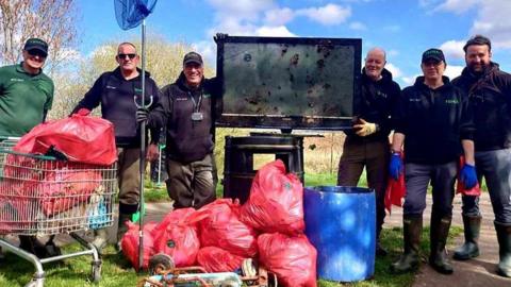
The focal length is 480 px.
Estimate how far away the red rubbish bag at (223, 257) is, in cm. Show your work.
Edge pixels: (198, 251), (240, 267)
Physical size: about 34.4 cm
Size in the image = sqrt((240 - 198)^2 + (267 - 251)^2) = 45 px
Depth = focal length * physical size / size in the image = 480 * 34.4 / 45 = 366.9 cm
